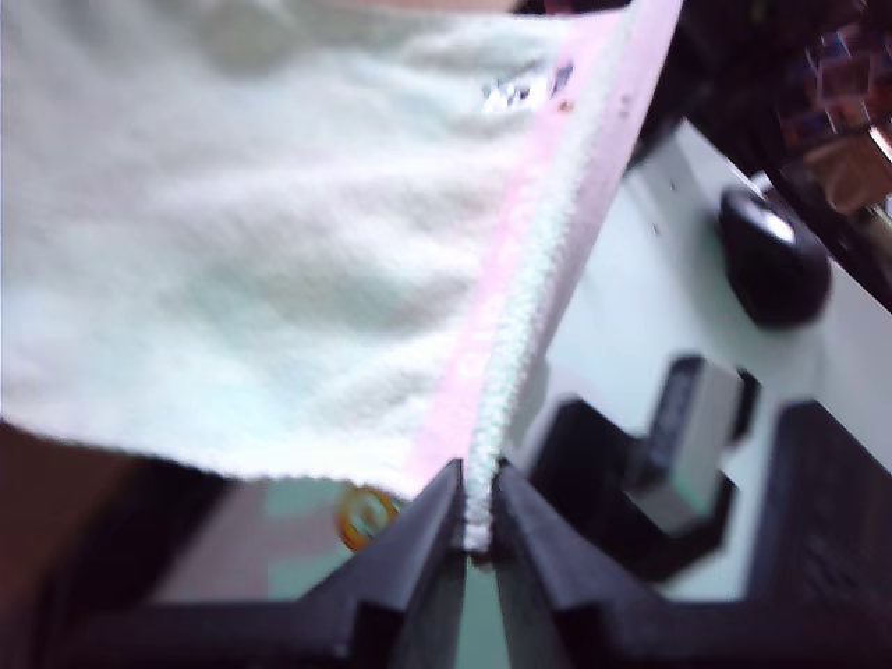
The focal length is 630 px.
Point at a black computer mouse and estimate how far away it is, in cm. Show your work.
Pixel: (775, 258)
Opposite edges: (766, 200), (788, 326)
Apparent size = sqrt((788 - 766)^2 + (326 - 200)^2) = 128 px
Physical size ≈ 9.9 cm
Depth = focal length * physical size / apparent size = 630 * 9.9 / 128 = 48.7 cm
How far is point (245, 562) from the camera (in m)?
0.264
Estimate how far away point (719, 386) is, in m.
0.275
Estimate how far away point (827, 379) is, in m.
0.506
